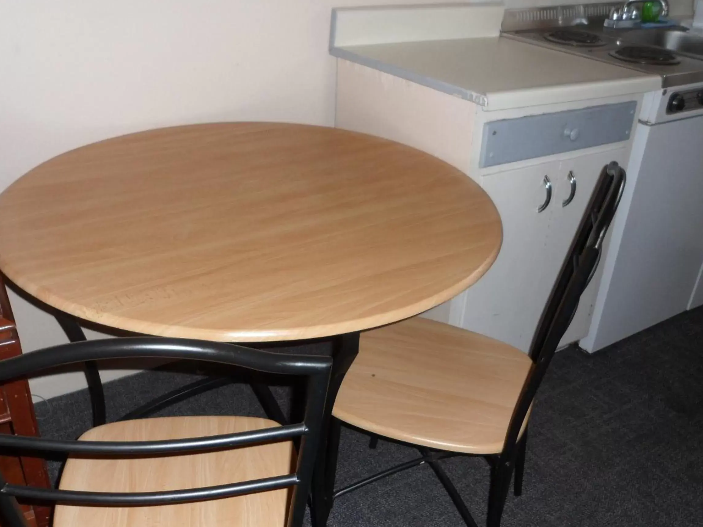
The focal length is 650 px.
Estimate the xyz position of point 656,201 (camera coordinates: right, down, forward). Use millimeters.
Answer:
(953, -195, 2093)

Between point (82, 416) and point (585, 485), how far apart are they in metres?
1.42

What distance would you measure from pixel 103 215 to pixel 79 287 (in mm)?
285

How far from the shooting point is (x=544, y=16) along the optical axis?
7.99 feet

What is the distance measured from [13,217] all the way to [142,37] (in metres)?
0.66

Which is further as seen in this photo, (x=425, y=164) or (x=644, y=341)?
(x=644, y=341)

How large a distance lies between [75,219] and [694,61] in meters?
1.87

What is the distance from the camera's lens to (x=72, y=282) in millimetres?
1039

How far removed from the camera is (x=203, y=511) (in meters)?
1.04

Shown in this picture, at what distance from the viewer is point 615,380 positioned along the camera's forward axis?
2173 mm

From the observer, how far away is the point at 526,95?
164cm

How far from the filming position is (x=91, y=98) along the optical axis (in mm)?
1661

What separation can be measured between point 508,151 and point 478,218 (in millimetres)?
435

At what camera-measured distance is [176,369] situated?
2.08 meters

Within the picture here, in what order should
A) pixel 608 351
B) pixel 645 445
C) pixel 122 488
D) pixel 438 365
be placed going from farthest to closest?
1. pixel 608 351
2. pixel 645 445
3. pixel 438 365
4. pixel 122 488

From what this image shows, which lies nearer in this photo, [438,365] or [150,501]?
[150,501]

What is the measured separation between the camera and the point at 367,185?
1.47m

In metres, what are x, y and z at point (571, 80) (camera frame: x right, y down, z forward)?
(0.58, -0.48, 1.77)

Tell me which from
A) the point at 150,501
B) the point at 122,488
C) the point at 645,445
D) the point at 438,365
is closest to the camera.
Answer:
the point at 150,501

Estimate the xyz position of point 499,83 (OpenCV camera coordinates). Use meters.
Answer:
(0.37, -0.46, 1.68)

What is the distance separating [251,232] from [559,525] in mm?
1081

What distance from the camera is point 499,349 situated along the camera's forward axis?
58.2 inches

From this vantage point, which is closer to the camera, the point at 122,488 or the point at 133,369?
the point at 122,488
